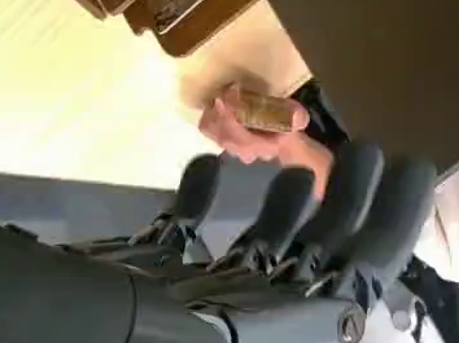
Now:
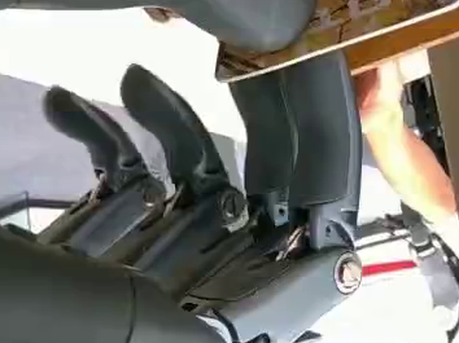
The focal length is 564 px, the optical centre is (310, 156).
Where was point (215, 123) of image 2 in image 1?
[142, 178]
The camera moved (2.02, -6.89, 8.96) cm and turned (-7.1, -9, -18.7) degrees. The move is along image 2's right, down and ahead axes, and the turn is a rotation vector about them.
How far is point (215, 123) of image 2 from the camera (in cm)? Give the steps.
Match in image 1: (142, 178)
Lens distortion: small
Corrected for the turn = (142, 178) rotated by (7.1, 9, 18.7) degrees = (245, 70)
Parallax in y = 70 - 123 = -53 px
Pixels from centre = 70 - 156 = -86 px
Depth = (focal length × move down - pixels from centre × move ahead) / parallax = (564 × (-6.89) - (-86) × 8.96) / (-53) = (-3885.96 - (-770.56)) / (-53) = -3115.4 / (-53) = 58.8 cm
